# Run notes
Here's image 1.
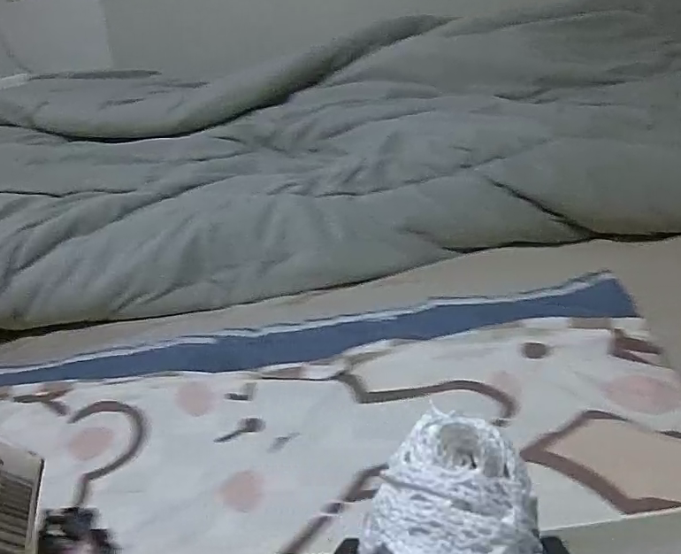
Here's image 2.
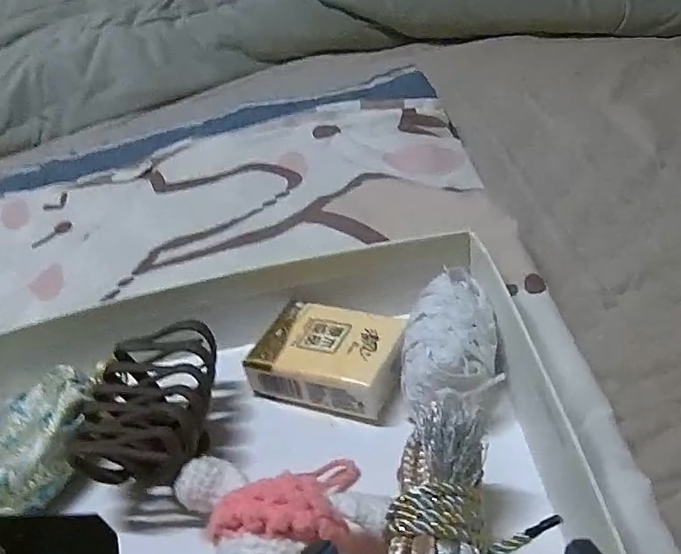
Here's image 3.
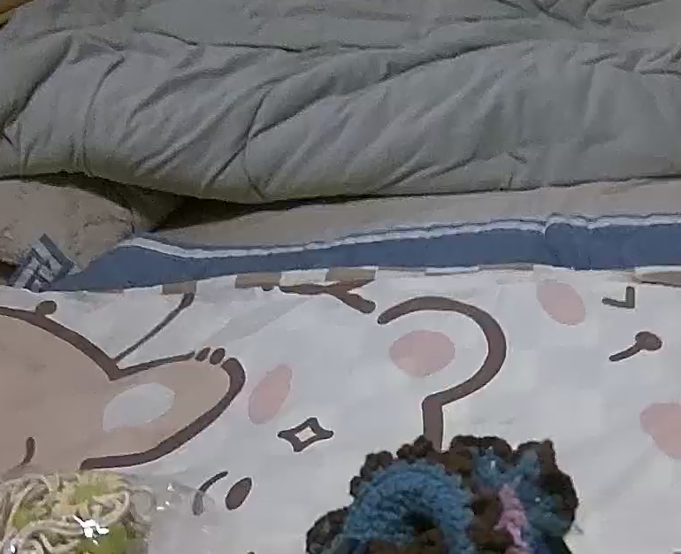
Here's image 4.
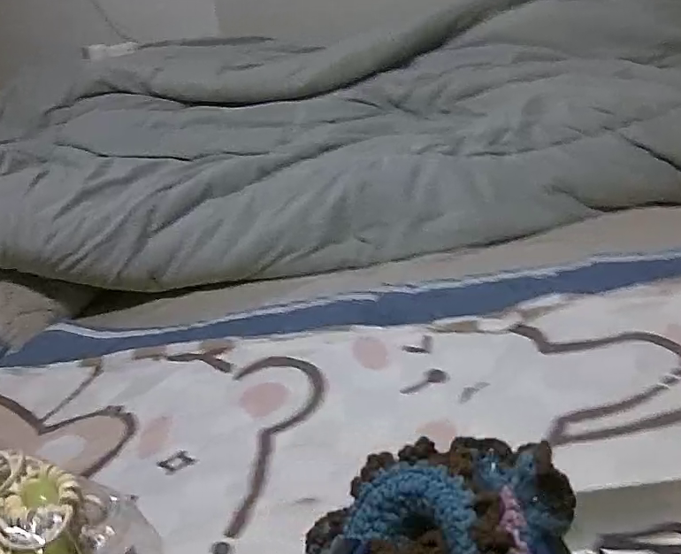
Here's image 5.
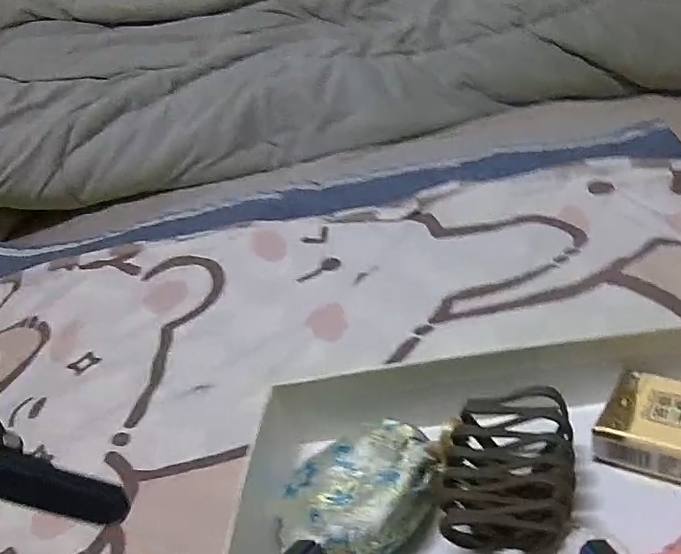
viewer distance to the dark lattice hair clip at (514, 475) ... 0.288 metres
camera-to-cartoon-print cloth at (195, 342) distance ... 0.518 metres
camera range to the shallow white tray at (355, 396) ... 0.381 metres
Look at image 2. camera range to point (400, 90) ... 0.649 metres
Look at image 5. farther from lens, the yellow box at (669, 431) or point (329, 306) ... point (329, 306)
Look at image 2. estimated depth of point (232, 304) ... 0.374 metres
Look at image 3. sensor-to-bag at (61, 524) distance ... 0.184 metres
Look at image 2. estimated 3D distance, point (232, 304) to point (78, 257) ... 0.195 metres
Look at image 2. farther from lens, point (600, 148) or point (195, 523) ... point (600, 148)
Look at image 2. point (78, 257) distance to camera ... 0.498 metres
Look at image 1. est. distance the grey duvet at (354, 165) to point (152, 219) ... 0.260 metres
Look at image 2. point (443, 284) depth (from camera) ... 0.334 metres
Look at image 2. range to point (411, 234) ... 0.435 metres
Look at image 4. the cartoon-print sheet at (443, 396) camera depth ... 0.512 metres
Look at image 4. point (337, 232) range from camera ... 0.798 metres
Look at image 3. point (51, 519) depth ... 0.188 metres
